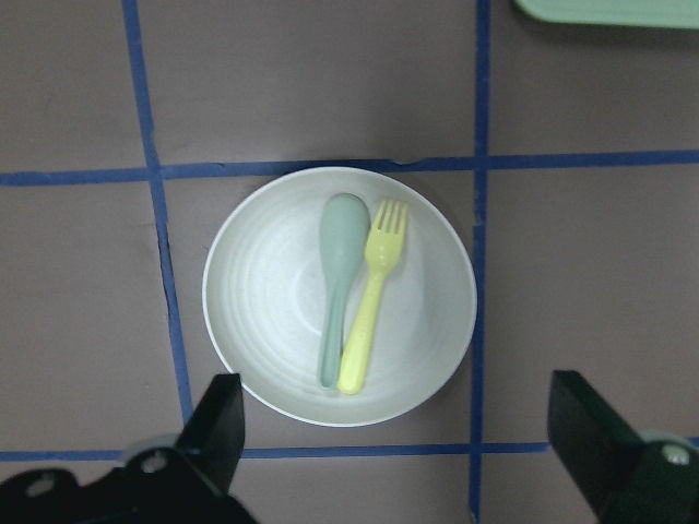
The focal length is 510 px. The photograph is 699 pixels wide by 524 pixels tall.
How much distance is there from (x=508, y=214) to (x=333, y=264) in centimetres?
13.6

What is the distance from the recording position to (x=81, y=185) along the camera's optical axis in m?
0.373

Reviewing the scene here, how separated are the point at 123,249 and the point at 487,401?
311mm

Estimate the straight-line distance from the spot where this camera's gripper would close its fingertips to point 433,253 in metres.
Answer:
0.236

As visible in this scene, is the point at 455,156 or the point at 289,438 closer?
the point at 455,156

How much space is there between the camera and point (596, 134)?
364 mm

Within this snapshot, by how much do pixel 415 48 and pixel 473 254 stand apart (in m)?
0.154

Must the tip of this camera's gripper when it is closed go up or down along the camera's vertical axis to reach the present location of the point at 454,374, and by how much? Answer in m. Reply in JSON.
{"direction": "down", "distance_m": 0.054}

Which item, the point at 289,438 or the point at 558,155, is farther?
the point at 289,438

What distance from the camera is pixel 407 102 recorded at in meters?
0.359

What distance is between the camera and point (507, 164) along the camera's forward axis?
0.369 meters

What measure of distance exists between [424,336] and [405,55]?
8.27 inches

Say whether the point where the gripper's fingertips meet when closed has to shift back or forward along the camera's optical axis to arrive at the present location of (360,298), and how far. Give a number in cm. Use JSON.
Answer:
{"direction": "forward", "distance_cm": 22.9}

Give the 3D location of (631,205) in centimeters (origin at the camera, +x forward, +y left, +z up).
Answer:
(37.8, -20.3, 4.1)

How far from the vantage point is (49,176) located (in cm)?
37.1

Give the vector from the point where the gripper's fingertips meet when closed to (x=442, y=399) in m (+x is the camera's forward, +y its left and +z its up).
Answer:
(0.261, -0.058, -0.075)

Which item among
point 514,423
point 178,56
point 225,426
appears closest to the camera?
point 225,426

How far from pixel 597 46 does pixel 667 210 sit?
0.131m

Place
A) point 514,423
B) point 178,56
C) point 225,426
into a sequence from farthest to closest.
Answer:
point 514,423 > point 178,56 > point 225,426

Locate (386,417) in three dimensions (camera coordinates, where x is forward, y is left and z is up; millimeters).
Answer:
(397, -22, -122)

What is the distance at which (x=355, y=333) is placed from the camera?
15.37 inches

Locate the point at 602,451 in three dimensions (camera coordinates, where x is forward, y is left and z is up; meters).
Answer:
(0.112, -0.053, -0.042)

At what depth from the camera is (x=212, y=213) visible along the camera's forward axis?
38.0 cm

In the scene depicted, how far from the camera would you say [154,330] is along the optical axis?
0.404m

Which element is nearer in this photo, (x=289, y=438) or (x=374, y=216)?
(x=374, y=216)

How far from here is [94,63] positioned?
13.85 inches

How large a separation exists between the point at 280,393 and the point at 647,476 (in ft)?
1.107
